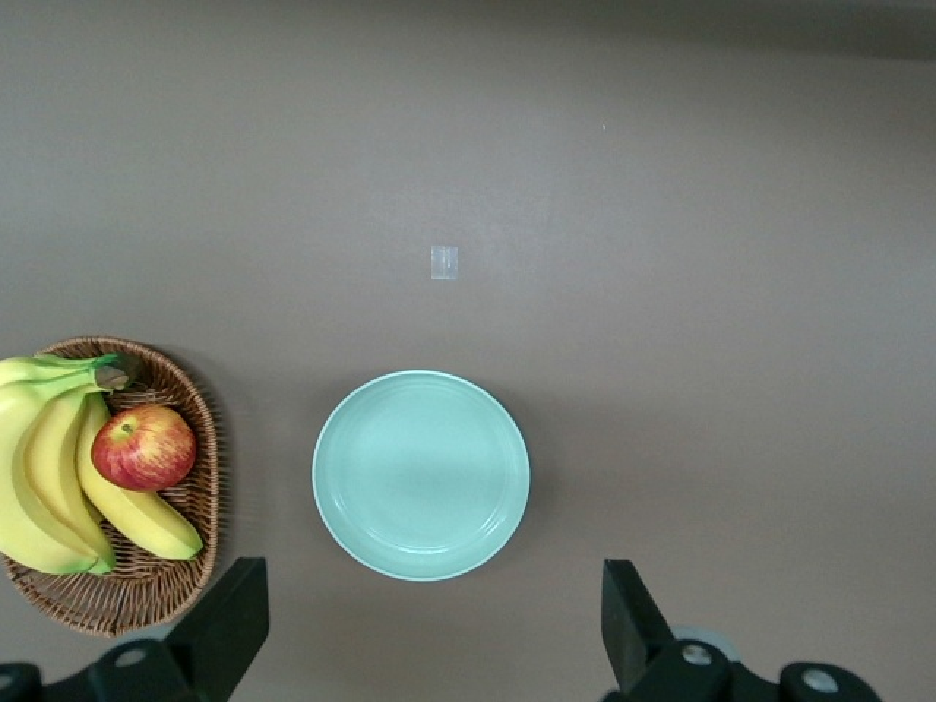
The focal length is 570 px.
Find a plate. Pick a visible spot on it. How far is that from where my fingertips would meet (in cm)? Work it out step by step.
Where the fingertips would meet: pixel (437, 571), depth ≈ 16.4 cm
Plate: pixel (420, 461), depth ≈ 53.1 cm
Forward = object depth - fingertip depth = 53.1 - 16.4 = 36.7 cm
Right of the fingertips ≈ -3.9 cm
Down from the fingertips ≈ 3.5 cm
Total distance = √(forward² + right² + down²) = √(36.7² + (-3.9)² + 3.5²) = 37.1 cm
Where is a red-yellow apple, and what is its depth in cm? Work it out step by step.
Location: (144, 449)
Edges: (143, 405), (143, 490)
Apparent size = 490 - 405 = 85 px
True size ≈ 7.2 cm
Depth = focal length × true size / apparent size = 570 × 7.2 / 85 = 48.3 cm
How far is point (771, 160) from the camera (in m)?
0.501
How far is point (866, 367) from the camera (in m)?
0.518
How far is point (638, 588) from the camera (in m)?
0.131
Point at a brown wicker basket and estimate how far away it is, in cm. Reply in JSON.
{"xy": [148, 591], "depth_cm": 54.1}
